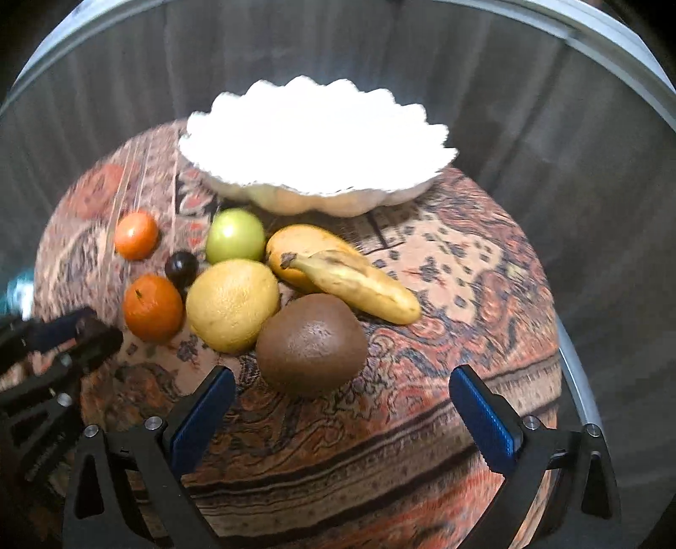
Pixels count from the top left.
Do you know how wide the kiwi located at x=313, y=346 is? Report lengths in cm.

6.0 cm or so.

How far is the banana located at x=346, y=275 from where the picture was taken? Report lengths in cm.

14.8 cm or so.

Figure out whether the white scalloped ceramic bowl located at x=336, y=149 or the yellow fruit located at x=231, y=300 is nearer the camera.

The yellow fruit is nearer.

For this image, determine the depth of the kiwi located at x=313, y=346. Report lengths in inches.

I'd estimate 5.0 in.

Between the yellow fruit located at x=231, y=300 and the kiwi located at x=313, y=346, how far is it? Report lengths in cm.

Estimated: 4.9 cm.

